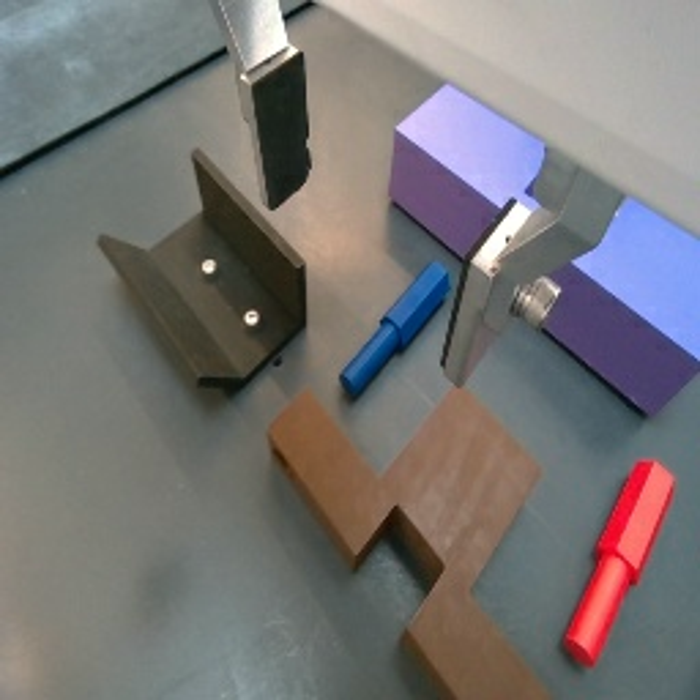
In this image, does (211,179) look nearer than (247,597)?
No

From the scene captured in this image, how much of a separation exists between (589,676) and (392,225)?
26.1cm

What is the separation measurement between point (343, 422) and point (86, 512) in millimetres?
157

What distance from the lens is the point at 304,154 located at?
0.542ft

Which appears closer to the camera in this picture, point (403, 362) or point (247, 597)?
point (247, 597)

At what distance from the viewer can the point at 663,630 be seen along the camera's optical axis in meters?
0.23

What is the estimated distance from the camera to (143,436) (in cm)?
26.9

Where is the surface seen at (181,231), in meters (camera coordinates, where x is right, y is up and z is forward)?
(-0.127, 0.071, 0.337)

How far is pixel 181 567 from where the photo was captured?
23.6cm

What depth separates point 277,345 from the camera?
294 millimetres

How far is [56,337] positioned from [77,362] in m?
0.03

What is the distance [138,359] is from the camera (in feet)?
0.96

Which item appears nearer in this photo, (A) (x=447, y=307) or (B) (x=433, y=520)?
(B) (x=433, y=520)

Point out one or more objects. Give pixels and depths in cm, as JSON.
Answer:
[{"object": "fixture", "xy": [203, 293], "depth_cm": 31.1}]

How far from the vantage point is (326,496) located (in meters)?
0.23

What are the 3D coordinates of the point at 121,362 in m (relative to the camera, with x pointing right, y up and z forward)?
(-0.151, -0.007, 0.291)

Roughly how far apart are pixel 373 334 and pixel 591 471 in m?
0.15

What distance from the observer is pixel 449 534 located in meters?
0.22
